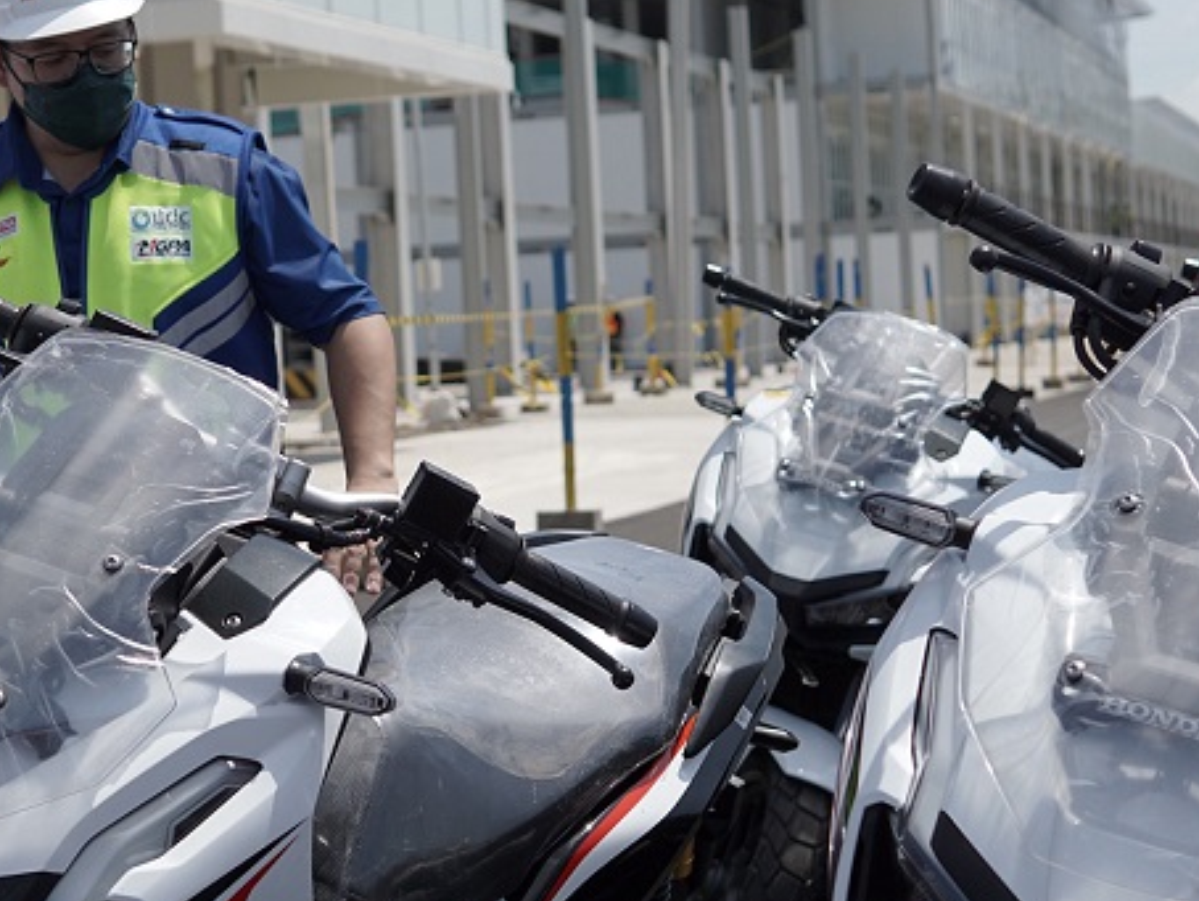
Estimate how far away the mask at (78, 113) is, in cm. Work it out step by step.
Edge pixels: (21, 102), (134, 102)
Physical span ≈ 13.1 cm
Span in the image = 134 - 21 = 113 px
Focal length ≈ 3200 px
Depth = focal length × physical span / span in the image = 3200 × 13.1 / 113 = 371.0 cm
